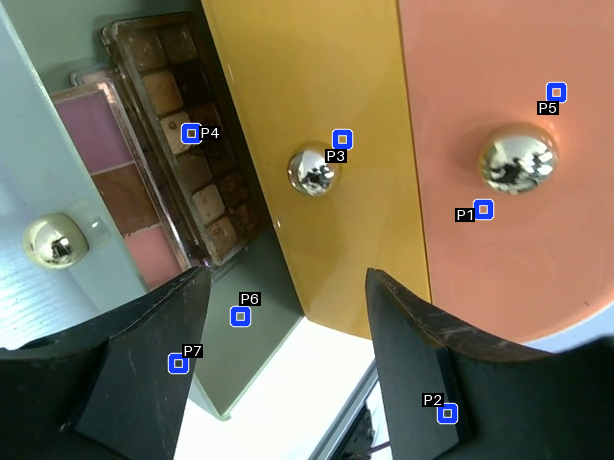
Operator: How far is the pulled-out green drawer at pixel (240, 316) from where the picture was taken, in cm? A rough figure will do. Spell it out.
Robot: twenty-two centimetres
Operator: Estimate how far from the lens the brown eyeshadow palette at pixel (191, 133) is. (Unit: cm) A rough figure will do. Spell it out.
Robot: twenty centimetres
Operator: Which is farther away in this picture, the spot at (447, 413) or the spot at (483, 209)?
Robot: the spot at (483, 209)
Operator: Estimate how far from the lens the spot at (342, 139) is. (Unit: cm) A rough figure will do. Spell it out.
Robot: fifteen centimetres
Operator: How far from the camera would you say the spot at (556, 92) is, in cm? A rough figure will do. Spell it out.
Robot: eleven centimetres
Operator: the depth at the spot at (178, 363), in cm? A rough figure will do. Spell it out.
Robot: eleven centimetres
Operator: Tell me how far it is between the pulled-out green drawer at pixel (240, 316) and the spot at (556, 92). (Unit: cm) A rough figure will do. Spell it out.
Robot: eighteen centimetres
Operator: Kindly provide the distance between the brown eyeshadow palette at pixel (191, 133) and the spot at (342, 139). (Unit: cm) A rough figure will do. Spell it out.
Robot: nine centimetres
